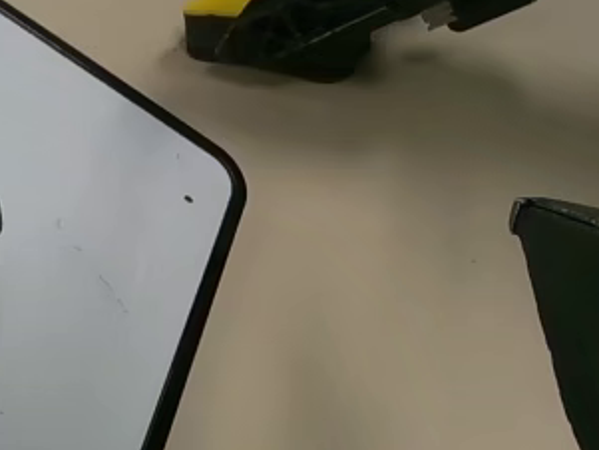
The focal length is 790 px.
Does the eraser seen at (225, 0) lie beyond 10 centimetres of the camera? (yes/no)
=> yes
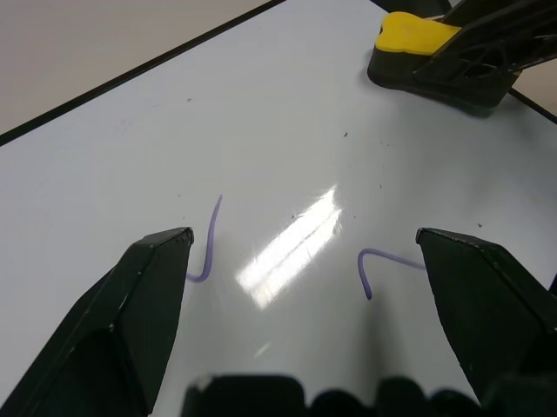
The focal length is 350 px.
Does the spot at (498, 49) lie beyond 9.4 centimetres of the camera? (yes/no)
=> yes
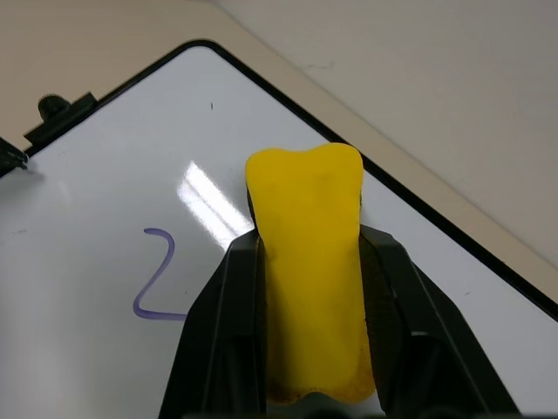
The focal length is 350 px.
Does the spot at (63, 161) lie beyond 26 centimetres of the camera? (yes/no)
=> no
